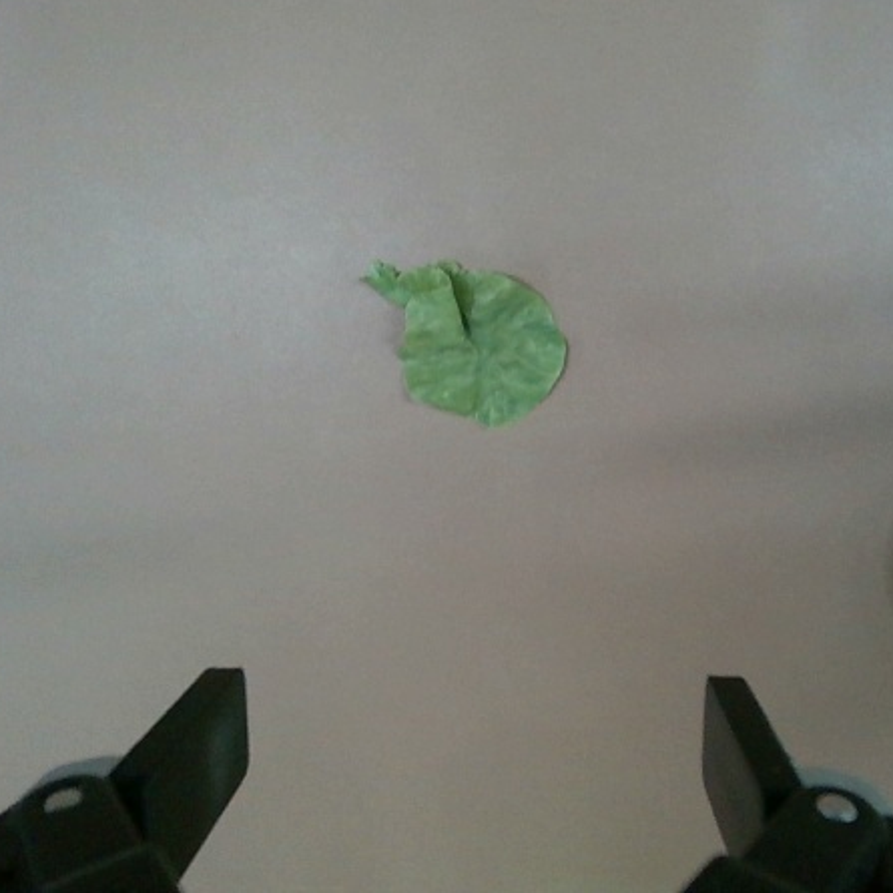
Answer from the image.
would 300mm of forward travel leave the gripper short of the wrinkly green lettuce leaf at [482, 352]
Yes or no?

yes

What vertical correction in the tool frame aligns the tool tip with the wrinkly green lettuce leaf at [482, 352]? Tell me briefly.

76mm up relative to the gripper axis.

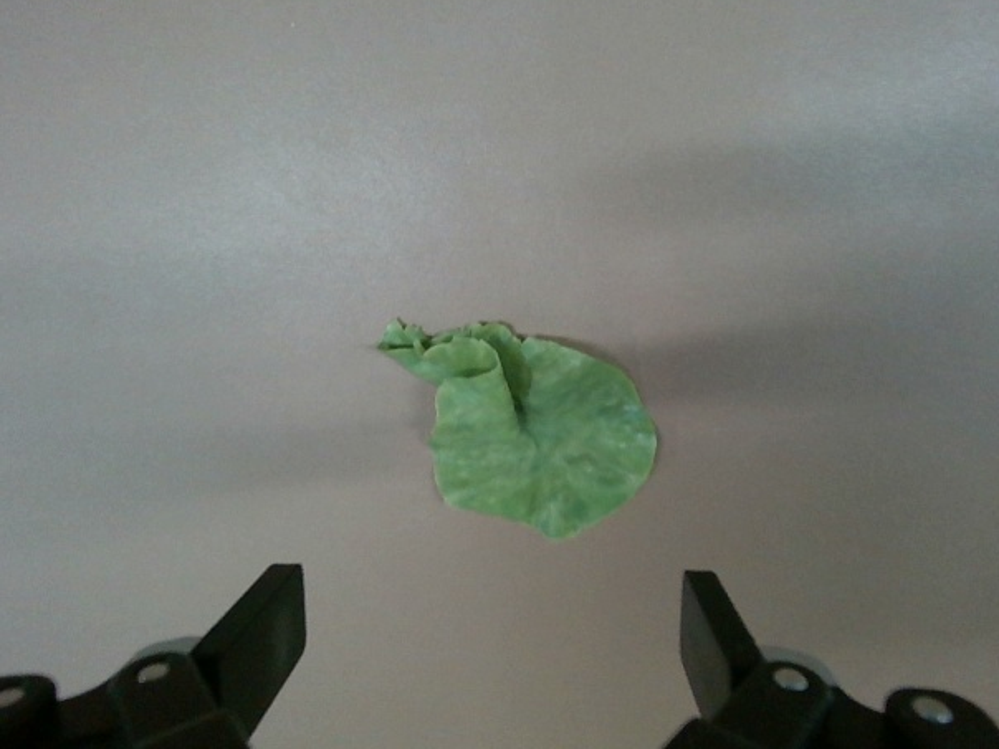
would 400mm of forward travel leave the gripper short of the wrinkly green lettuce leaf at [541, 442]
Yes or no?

no

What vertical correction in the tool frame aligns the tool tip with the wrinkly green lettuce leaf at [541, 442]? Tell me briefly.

5mm up relative to the gripper axis.

